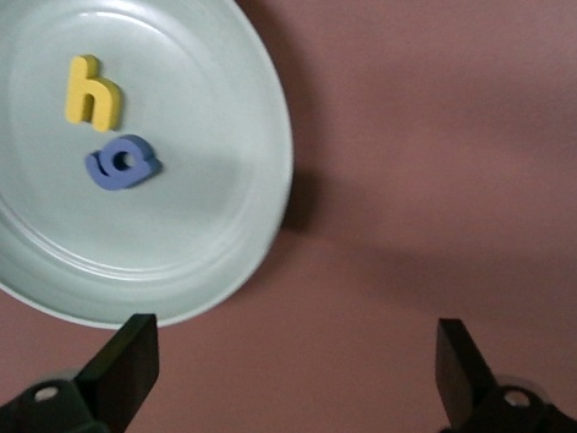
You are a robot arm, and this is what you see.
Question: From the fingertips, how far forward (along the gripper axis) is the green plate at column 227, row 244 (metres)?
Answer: 0.080 m

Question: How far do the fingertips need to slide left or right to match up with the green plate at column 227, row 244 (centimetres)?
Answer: left: 4.1 cm

